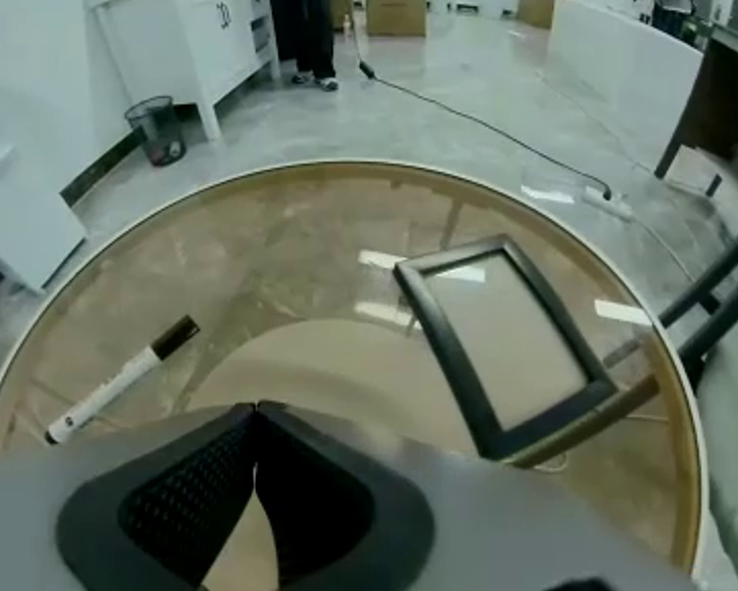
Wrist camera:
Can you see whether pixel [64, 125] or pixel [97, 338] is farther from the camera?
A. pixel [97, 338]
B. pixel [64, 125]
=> B
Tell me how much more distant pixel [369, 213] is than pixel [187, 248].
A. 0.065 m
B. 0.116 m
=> A
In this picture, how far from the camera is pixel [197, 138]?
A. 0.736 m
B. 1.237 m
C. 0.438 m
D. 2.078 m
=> B
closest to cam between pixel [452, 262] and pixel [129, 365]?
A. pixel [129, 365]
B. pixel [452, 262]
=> A
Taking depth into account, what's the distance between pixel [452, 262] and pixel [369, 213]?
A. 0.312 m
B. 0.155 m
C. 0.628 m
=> B
